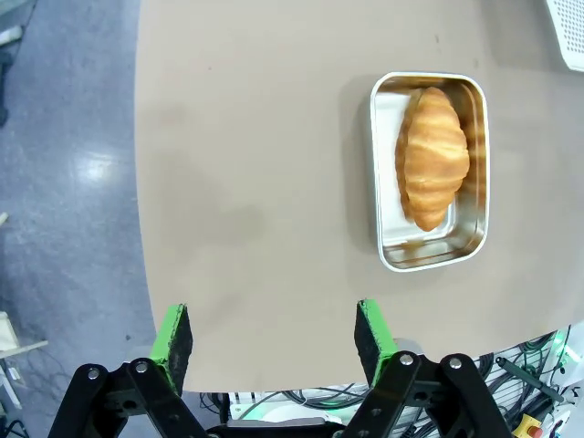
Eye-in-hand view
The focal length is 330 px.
For this photo, is the point at <95, 351> or the point at <102, 380> closer to the camera?
the point at <102, 380>
In this picture, how far from the camera is the point at <40, 264>?
112.7 centimeters
Depth to the point at <223, 259>, please.
33.8 centimeters
distance from camera to the point at <539, 150>?
35.2 centimeters
